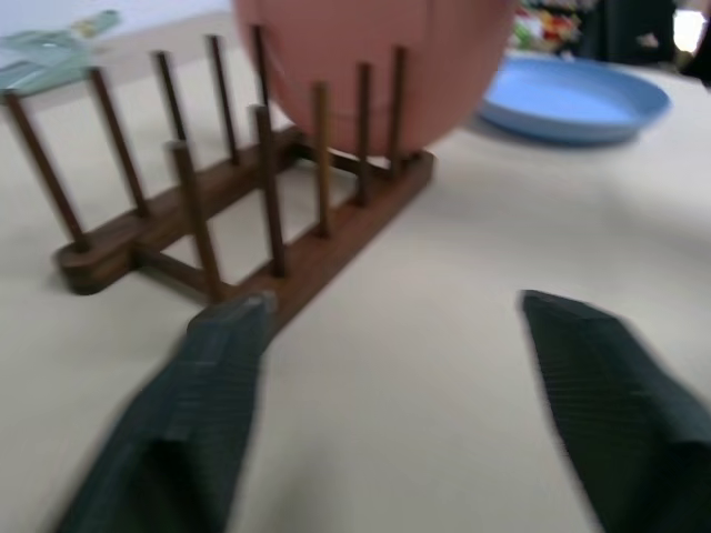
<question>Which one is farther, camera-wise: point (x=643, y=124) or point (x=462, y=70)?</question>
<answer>Point (x=643, y=124)</answer>
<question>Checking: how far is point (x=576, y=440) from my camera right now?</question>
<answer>Roughly 8 cm</answer>
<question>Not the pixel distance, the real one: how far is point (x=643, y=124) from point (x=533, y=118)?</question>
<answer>Roughly 9 cm</answer>
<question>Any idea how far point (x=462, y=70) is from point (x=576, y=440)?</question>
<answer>Roughly 20 cm</answer>
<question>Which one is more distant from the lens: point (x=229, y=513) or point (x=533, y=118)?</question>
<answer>Point (x=533, y=118)</answer>
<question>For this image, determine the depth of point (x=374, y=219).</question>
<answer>Roughly 24 cm</answer>
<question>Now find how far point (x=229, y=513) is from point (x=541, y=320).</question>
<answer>Roughly 7 cm</answer>
